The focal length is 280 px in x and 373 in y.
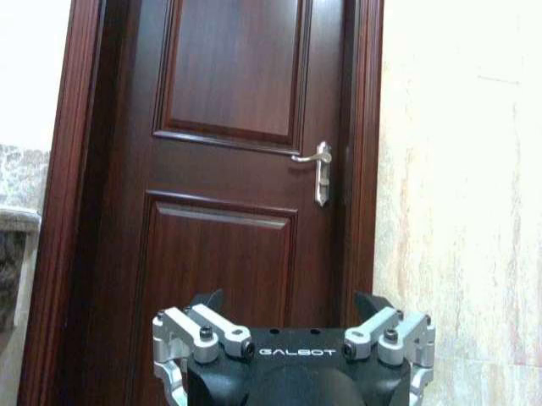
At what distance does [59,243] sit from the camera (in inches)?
24.68

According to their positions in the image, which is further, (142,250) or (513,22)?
(513,22)

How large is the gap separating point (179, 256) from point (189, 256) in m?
0.026

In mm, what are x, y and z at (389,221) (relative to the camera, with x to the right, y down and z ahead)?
(300, 24, 731)

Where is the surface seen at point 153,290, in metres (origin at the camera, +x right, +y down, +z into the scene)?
(-0.345, 0.170, 0.753)

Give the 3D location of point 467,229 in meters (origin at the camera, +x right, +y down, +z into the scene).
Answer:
(0.525, 0.042, 0.749)

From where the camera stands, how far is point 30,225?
1.992 ft

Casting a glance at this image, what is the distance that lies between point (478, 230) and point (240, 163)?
2.241ft

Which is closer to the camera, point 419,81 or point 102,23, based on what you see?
point 102,23

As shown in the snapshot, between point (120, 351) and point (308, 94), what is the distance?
774mm

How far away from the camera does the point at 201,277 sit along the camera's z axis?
770 mm

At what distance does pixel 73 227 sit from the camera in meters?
0.640

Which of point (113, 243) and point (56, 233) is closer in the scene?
point (56, 233)

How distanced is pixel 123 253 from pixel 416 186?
823 millimetres

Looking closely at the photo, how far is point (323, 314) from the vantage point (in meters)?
0.795

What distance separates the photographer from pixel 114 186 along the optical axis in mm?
760

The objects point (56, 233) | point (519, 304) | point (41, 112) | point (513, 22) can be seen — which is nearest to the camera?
point (56, 233)

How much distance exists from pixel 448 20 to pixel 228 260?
2.743ft

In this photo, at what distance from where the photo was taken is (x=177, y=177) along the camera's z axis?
0.783 meters

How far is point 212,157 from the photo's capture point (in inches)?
31.47

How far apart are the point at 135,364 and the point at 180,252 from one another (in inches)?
10.14

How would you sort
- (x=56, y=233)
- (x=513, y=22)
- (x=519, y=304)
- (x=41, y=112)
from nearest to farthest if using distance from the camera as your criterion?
(x=56, y=233), (x=41, y=112), (x=519, y=304), (x=513, y=22)

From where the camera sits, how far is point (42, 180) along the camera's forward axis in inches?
25.30
